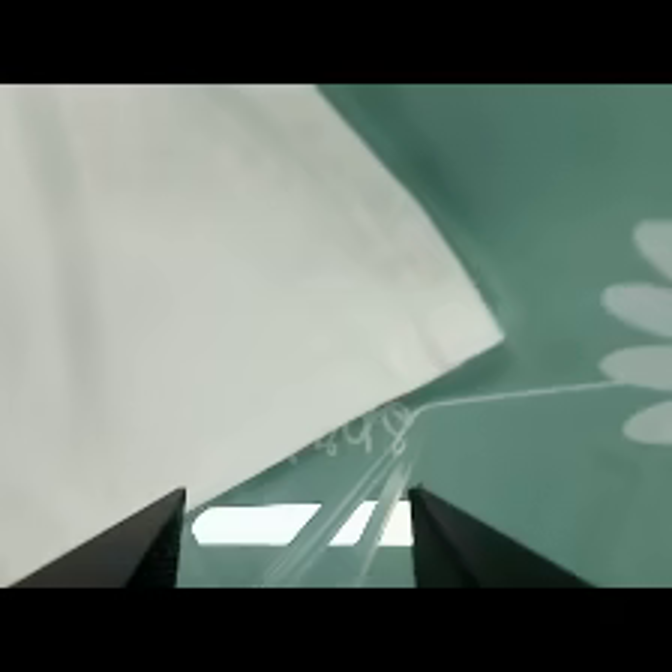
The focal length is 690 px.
far object pixel column 592, row 235 vs pixel column 313, row 328: pixel column 313, row 328
farthest of pixel column 580, row 313 and pixel column 133, row 250: pixel column 133, row 250
depth of pixel column 613, row 466 (cm): 21
depth of pixel column 163, row 235 (cm): 26
estimated depth of pixel column 214, row 310 (cm): 27
